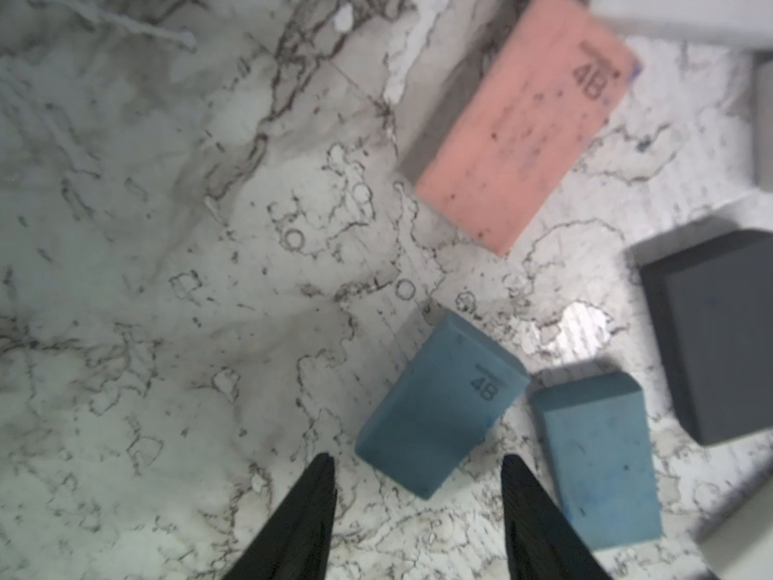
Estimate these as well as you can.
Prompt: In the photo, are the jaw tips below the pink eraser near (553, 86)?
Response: Yes.

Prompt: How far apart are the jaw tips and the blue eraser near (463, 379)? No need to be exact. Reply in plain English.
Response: Something like 31 mm.

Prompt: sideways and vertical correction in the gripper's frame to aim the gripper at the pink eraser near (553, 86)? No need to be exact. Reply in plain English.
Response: It's 27 mm right and 88 mm up.

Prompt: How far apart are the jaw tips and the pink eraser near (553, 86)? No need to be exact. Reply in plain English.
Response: Something like 92 mm.

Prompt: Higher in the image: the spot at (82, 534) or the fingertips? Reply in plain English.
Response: The fingertips are higher in the image.

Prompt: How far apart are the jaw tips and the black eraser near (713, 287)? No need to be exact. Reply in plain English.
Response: Something like 83 mm.

